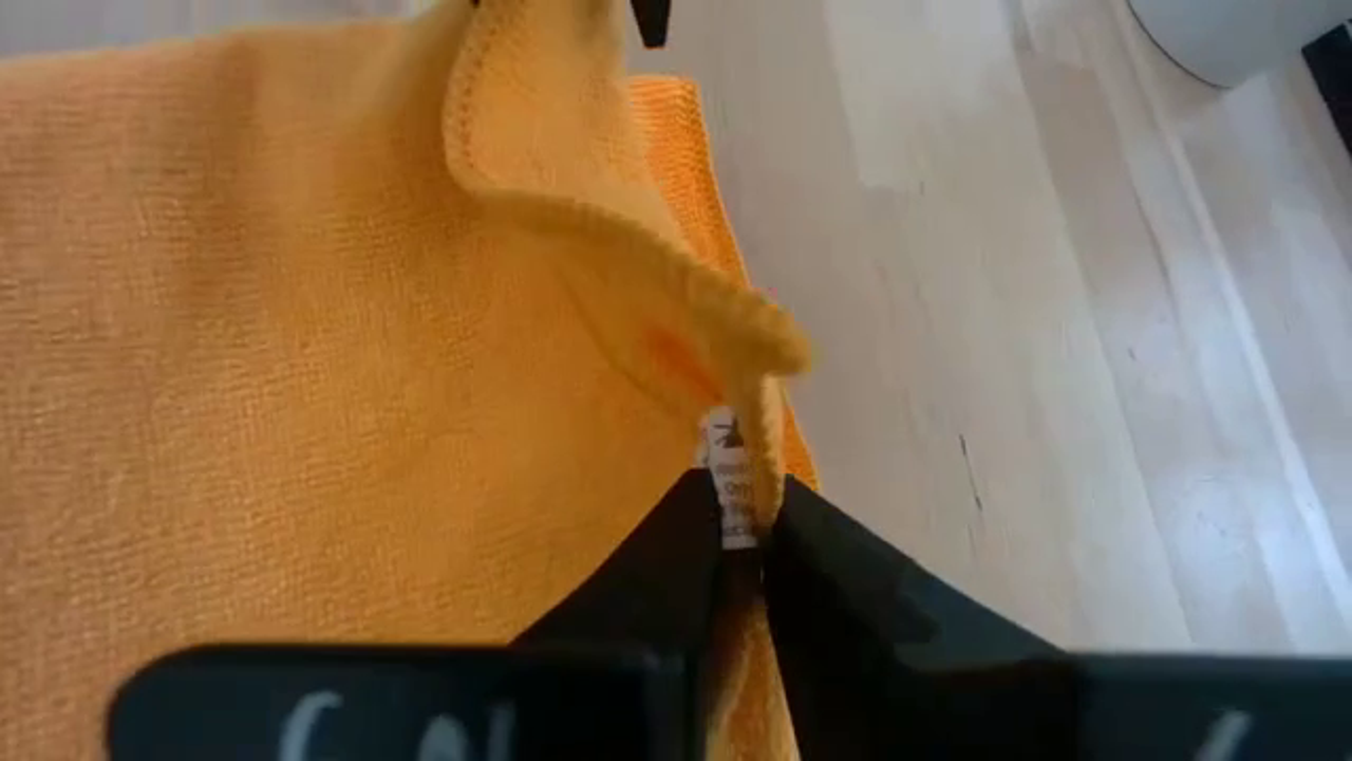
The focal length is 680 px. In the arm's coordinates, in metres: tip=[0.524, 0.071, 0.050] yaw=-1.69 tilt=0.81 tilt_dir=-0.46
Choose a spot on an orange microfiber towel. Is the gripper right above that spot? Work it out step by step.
Orange microfiber towel: at (383, 316)
Where the gripper would land: (645, 545)
Offset right in the picture ≈ -0.062 m
Offset up in the picture ≈ 0.044 m
Picture right, in the arm's axes = (cos(yaw), sin(yaw)) = (cos(-1.69), sin(-1.69)) = (-0.119, -0.993)
Picture up, in the arm's axes = (-sin(yaw), cos(yaw)) = (0.993, -0.119)
Move = offset right × picture right + offset up × picture up = -0.062 × (-0.119, -0.993) + 0.044 × (0.993, -0.119) = (0.051, 0.056) m
Target = tip + move = (0.524, 0.071) + (0.051, 0.056) = (0.575, 0.127) m
Distance to move = √(0.051² + 0.056²) = 0.076 m
Lined up (within 0.02 m)? 0.076 ≥ 0.02, so no
